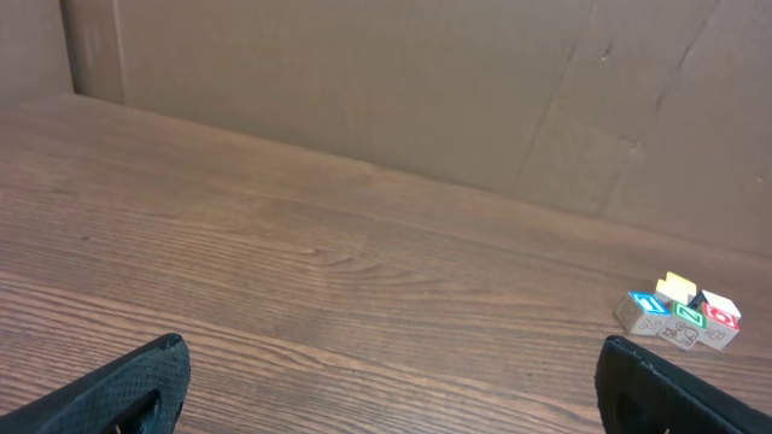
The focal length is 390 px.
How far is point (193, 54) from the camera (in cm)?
58.7
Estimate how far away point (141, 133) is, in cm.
54.8
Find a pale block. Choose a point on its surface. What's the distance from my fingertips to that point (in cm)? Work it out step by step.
Where the fingertips would meet: at (384, 356), depth: about 9.5 cm
Pale block: at (684, 327), depth: about 38.2 cm
Ahead = object depth - fingertip depth = 38.2 - 9.5 = 28.7 cm
Right of the fingertips: about 29.4 cm
Down from the fingertips: about 7.4 cm
Distance = sqrt(ahead^2 + right^2 + down^2) = sqrt(28.7^2 + 29.4^2 + 7.4^2) = 41.7 cm
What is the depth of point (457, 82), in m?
0.557
